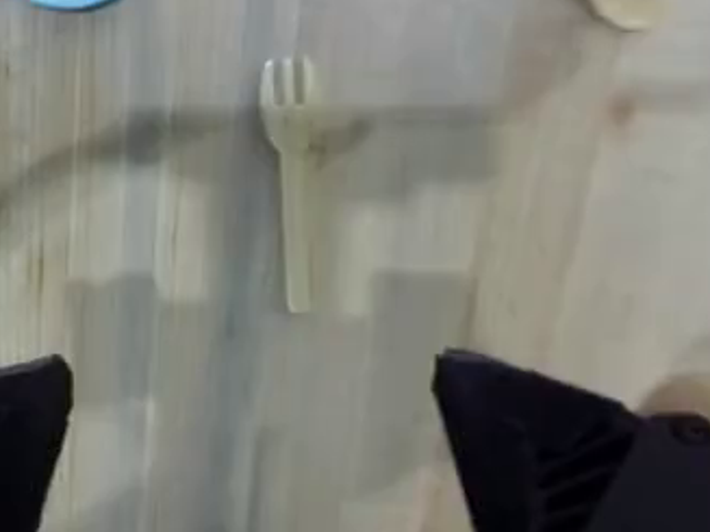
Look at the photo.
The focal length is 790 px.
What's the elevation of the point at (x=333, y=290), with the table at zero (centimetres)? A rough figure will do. Approx. 0 cm
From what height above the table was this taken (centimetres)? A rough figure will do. Approx. 36 cm
